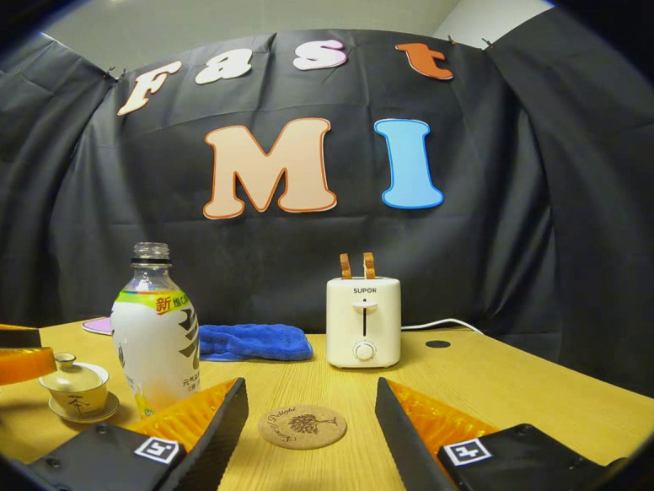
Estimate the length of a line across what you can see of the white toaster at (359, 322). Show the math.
Physical span ≈ 12.1 cm
Edge pixels: (326, 322), (400, 322)
Span in pixels = 400 − 326 = 74 px
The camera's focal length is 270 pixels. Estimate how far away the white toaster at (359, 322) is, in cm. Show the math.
Depth = focal length × physical span ÷ span in pixels = 270 × 12.1 ÷ 74 = 44.1 cm
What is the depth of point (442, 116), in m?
0.633
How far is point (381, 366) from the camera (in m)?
0.408
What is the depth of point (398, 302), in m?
0.418
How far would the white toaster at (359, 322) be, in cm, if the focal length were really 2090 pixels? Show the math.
Depth = focal length × physical span ÷ span in pixels = 2090 × 12.1 ÷ 74 = 341.7 cm
